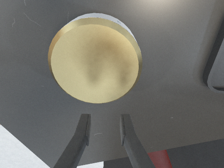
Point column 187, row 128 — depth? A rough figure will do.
Point column 187, row 128 sits about 22 centimetres away.
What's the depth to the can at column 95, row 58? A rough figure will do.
I'd say 12 centimetres.
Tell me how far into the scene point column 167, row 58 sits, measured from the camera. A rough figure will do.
16 centimetres from the camera.
